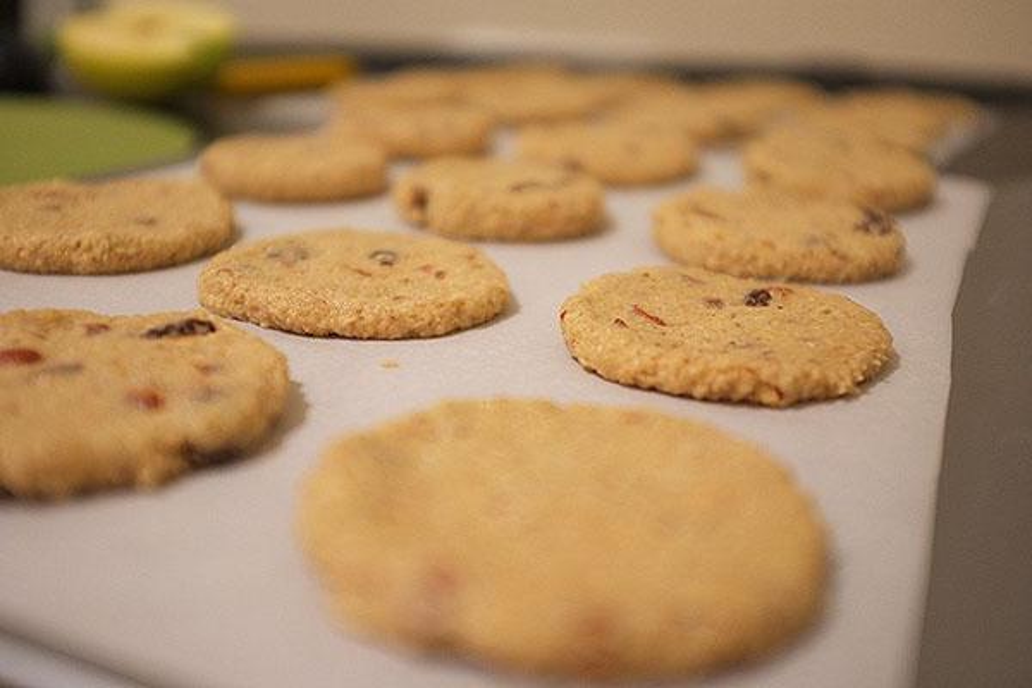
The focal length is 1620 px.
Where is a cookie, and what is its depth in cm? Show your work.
Location: (566, 539)
Endpoints: (303, 513), (824, 565)
Span in pixels = sqrt((824 - 303)**2 + (565 - 513)**2) = 524 px
Actual span ~ 6.7 cm
Depth = focal length * actual span / span in pixels = 1620 * 6.7 / 524 = 20.7 cm
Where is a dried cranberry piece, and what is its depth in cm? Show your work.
Location: (181, 329)
Endpoints: (143, 334), (214, 325)
Span in pixels = sqrt((214 - 143)**2 + (334 - 325)**2) = 72 px
Actual span ~ 1.1 cm
Depth = focal length * actual span / span in pixels = 1620 * 1.1 / 72 = 24.8 cm
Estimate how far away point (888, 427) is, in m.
0.253
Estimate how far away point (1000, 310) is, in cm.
31.0
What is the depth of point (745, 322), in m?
0.279
